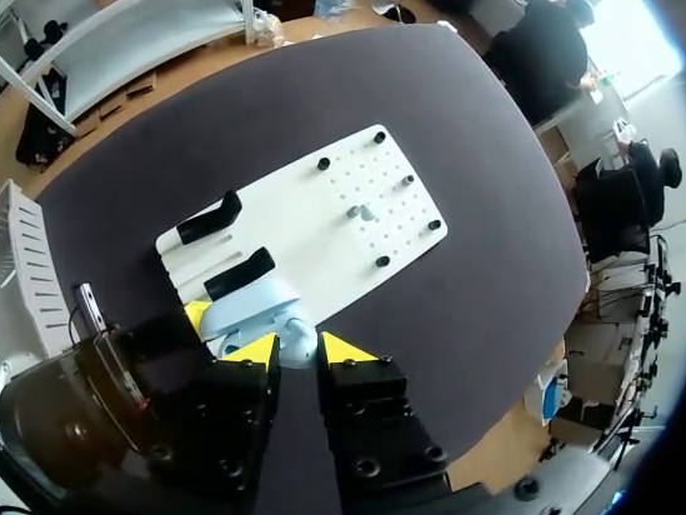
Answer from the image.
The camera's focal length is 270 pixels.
depth of point [314, 38]
In m, please. Digits only.
1.123
I'd like to know which is nearer the camera: point [466, 356] or point [285, 225].
point [285, 225]
Which is closer to where the photo was taken from, point [231, 46] or point [361, 255]?
point [361, 255]
Please tell me the depth of point [198, 328] as seen from the camera. In m, please. Digits only.
0.111
